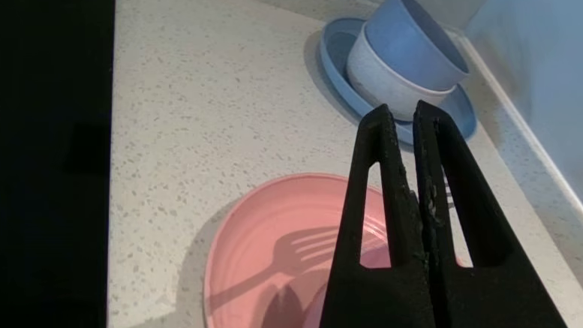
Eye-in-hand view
- camera to pixel (201, 30) distance pls
Report lengths in cm. No need to be exact. Tell me briefly.
- 46 centimeters from the camera.
- How far from the camera would you say pixel (92, 200) is (cm)? No need to be exact. Answer in a sentence.
- It's 30 centimeters away.
- If I'm looking through this camera, how far away is pixel (312, 38) (cm)? No need to be exact. Answer in a sentence.
- It's roughly 54 centimeters from the lens.
- Which one's nearer, pixel (274, 299) or pixel (53, 66)? Answer in a sentence.
- It looks like pixel (274, 299) is nearer.
- Can you tell me which is farther away, pixel (241, 325) or pixel (553, 13)? Answer in a sentence.
- Pixel (553, 13) sits farther back.
- Let me check the distance from pixel (92, 200) to pixel (201, 30). Report lengths in cm. No need to be exact. Tell me briefly.
- 22 centimeters or so.
